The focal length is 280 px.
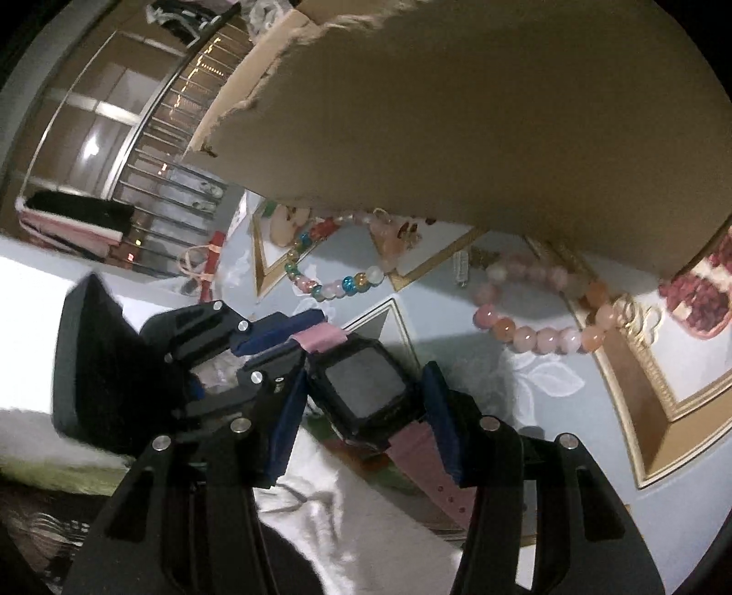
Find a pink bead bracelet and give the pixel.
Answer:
[540, 336]

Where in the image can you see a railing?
[151,151]

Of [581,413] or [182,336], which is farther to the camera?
[182,336]

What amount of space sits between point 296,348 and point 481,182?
0.123 meters

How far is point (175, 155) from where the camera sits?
72.21 inches

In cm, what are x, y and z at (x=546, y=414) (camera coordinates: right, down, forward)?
(7.3, 4.4, 8.8)

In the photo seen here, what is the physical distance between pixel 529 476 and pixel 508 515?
0.026m

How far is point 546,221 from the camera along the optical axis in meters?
0.085

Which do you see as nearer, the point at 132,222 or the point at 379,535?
the point at 379,535

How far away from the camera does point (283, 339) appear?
162 millimetres

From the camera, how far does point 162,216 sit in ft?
6.325

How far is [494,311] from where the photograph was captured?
0.370ft

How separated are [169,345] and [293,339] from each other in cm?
9.0

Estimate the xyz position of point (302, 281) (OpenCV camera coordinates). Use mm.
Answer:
(-46, -16, 212)

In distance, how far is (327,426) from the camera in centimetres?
16.7

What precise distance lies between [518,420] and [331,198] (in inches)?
6.31

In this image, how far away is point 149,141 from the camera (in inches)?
63.26

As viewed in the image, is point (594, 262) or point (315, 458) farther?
point (315, 458)

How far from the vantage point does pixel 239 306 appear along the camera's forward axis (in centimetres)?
27.9
